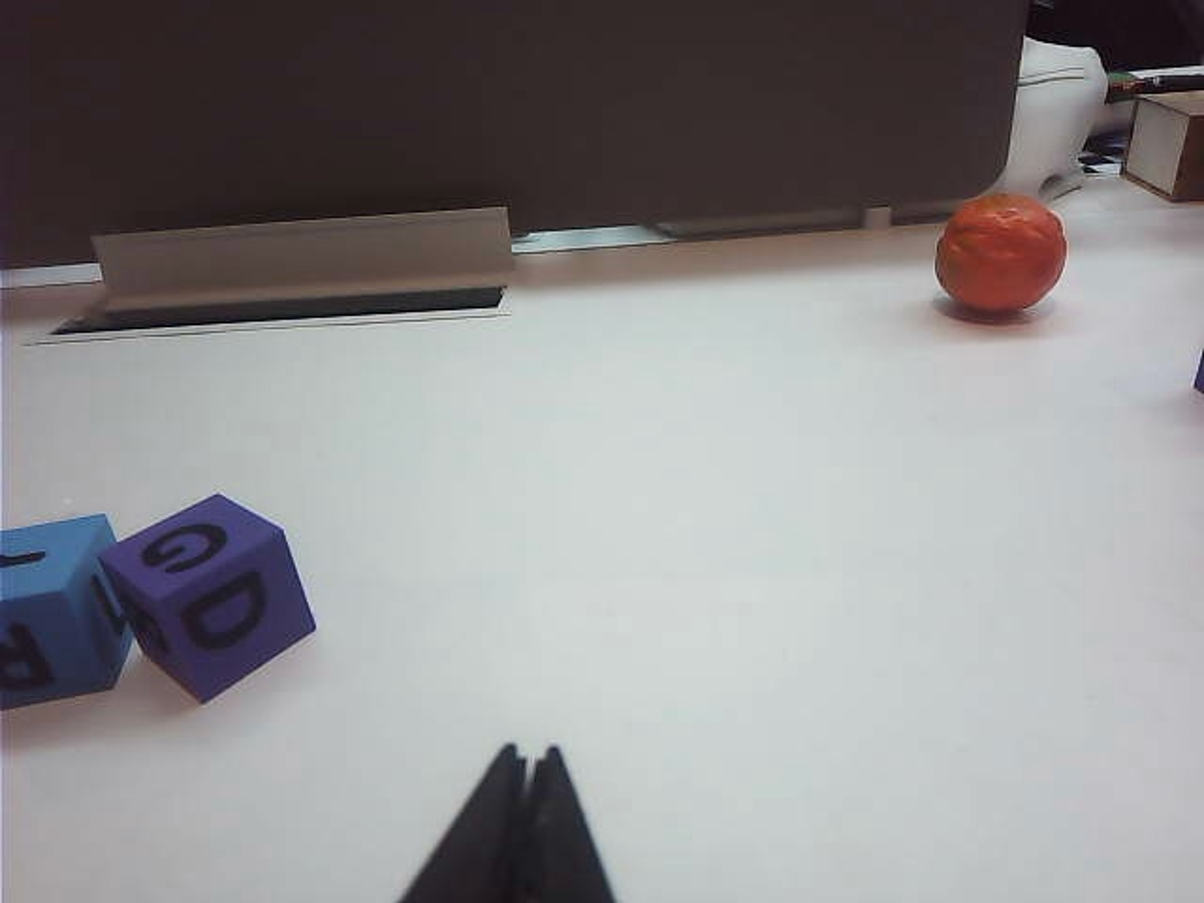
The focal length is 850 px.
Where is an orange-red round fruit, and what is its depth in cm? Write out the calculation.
Pixel: (1001, 249)
Edges: (1000, 194), (1000, 311)
Span in the image = 311 - 194 = 117 px
Physical span ≈ 7.4 cm
Distance from the camera = focal length × physical span / span in the image = 850 × 7.4 / 117 = 53.8 cm
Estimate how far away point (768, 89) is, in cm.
69.2
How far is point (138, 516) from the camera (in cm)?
44.8
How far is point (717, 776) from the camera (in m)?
0.278
